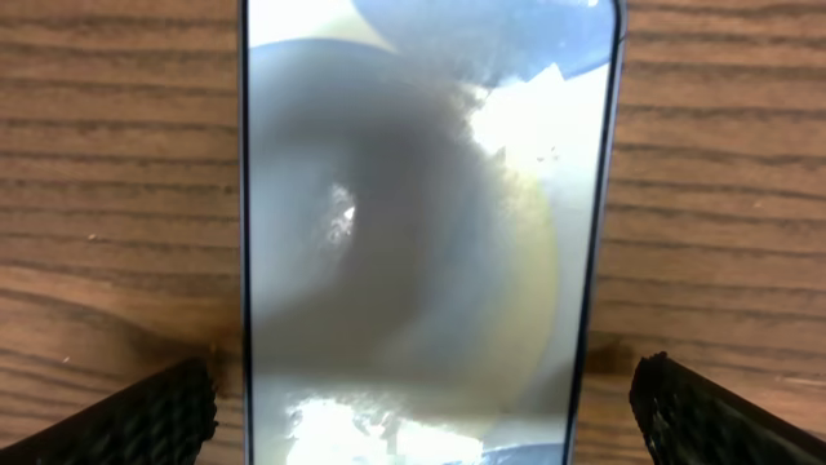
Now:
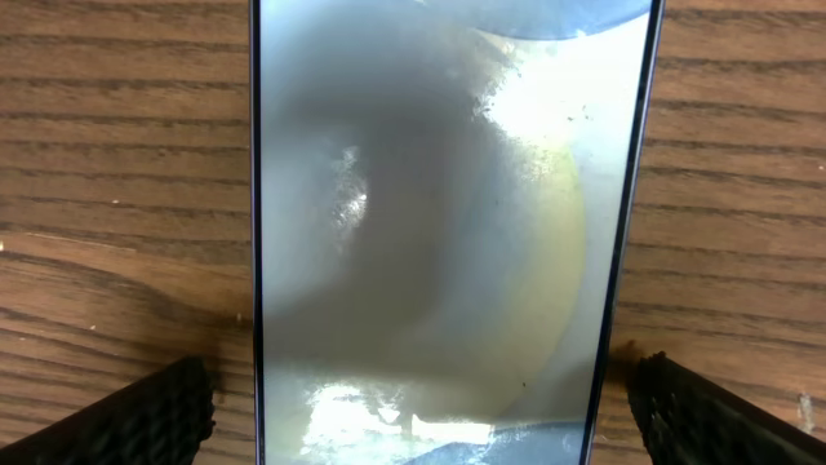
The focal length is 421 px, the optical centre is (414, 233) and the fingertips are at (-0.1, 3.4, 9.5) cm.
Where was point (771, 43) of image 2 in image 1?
[707, 92]
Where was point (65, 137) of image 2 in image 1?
[42, 175]
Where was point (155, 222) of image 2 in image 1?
[131, 257]
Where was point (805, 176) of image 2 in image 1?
[744, 212]
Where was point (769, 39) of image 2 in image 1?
[706, 89]
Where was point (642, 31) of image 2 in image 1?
[602, 81]
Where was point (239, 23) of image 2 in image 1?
[216, 70]
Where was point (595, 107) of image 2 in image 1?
[563, 149]
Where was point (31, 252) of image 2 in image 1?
[6, 286]
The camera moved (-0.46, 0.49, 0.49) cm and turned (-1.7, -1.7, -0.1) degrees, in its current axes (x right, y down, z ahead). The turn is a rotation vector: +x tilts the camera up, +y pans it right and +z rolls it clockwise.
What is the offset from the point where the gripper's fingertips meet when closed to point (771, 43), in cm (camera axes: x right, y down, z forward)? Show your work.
Match in image 1: (707, 92)
Lens distortion: small
With the camera's turn undone = (707, 92) rotated by (1.7, 1.7, 0.1) degrees = (729, 75)
Parallax in x = 729 - 771 = -42 px
Pixels from centre = 729 - 414 = 315 px
Depth = (focal length × move right - pixels from centre × move ahead) / parallax = (421 × (-0.46) - 315 × 0.49) / (-42) = (-193.66 - 154.35) / (-42) = -348.01 / (-42) = 8.3 cm
Right of the camera = (x - centre x) × depth / focal length = (771 - 414) × 8.3 / 421 = 7.0 cm
Down from the camera = (y - centre y) × depth / focal length = (43 - 233) × 8.3 / 421 = -3.7 cm
Offset = (right, down, depth) - fingertips = (7.0, -3.7, 8.3) - (-0.1, 3.4, 9.5) = (7.1, -7.1, -1.2) cm
Is that point where the fingertips would close? no
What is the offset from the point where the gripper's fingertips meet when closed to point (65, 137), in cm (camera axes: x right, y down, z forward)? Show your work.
Match in image 1: (42, 175)
Lens distortion: small
With the camera's turn undone = (42, 175) rotated by (1.7, 1.7, 0.1) degrees = (62, 163)
Parallax in y = 163 - 137 = 26 px
Pixels from centre = 163 - 233 = -70 px
Depth = (focal length × move down - pixels from centre × move ahead) / parallax = (421 × 0.49 - (-70) × 0.49) / 26 = (206.29 - (-34.3)) / 26 = 240.59 / 26 = 9.3 cm
Right of the camera = (x - centre x) × depth / focal length = (65 - 414) × 9.3 / 421 = -7.7 cm
Down from the camera = (y - centre y) × depth / focal length = (137 - 233) × 9.3 / 421 = -2.1 cm
Offset = (right, down, depth) - fingertips = (-7.7, -2.1, 9.3) - (-0.1, 3.4, 9.5) = (-7.6, -5.5, -0.2) cm
Is that point where the fingertips would close? no
